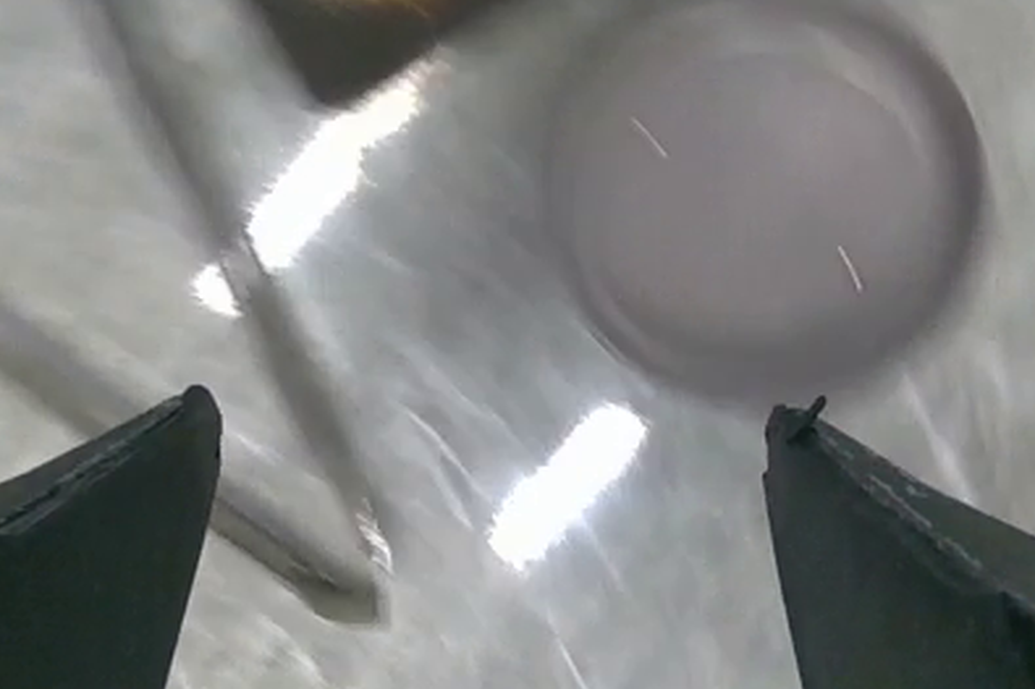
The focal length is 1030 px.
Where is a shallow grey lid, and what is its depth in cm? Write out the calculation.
Pixel: (763, 200)
Endpoints: (551, 189), (981, 189)
Size in pixels = 981 − 551 = 430 px
True size ≈ 12.2 cm
Distance from the camera = focal length × true size / size in pixels = 1030 × 12.2 / 430 = 29.2 cm
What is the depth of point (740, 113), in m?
0.277
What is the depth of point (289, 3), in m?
0.251
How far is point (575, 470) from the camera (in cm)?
30.1
